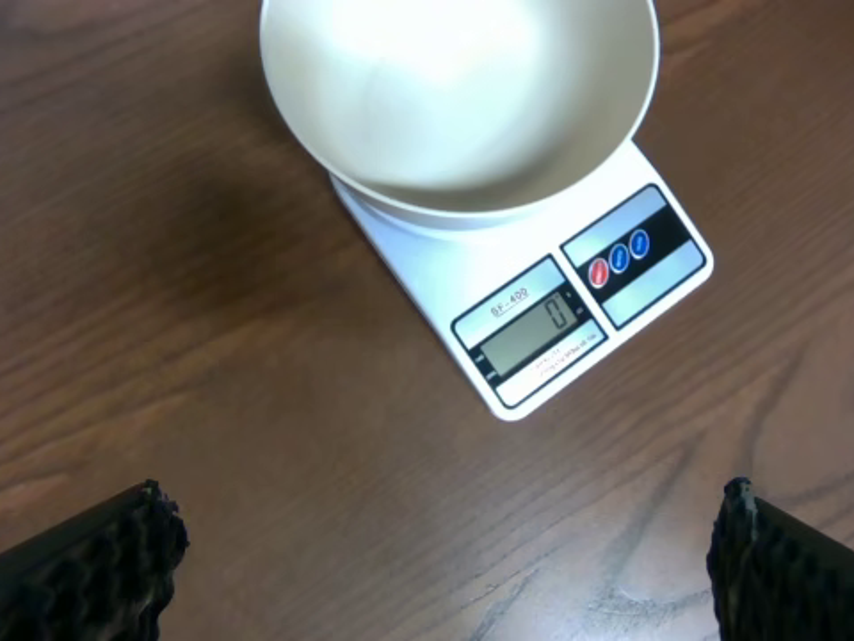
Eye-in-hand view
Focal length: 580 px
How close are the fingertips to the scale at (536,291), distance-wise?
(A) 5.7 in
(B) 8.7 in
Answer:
(B)
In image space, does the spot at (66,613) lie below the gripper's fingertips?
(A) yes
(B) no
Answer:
(A)
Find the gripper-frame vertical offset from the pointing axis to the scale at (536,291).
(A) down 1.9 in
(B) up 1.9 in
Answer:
(A)
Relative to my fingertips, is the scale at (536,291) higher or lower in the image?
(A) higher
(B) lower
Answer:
(A)
